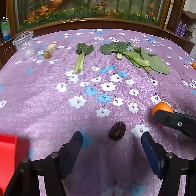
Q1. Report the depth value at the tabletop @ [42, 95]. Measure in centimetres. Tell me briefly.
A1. Somewhere near 19 cm.

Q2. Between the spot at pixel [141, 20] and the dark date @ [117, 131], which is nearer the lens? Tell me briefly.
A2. Looks like the dark date @ [117, 131].

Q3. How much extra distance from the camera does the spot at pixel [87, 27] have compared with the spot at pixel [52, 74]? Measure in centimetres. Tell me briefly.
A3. Looks like 74 cm.

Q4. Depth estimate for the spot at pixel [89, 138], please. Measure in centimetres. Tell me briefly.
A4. Close to 14 cm.

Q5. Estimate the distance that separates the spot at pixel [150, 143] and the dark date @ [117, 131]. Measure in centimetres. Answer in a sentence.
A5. It comes to 5 cm.

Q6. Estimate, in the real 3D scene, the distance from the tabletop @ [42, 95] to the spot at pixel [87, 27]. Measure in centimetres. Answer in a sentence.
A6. It's about 108 cm.

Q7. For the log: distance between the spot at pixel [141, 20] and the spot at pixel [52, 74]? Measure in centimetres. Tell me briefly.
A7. approx 131 cm

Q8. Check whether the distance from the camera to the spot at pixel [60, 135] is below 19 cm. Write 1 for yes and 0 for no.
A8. 1

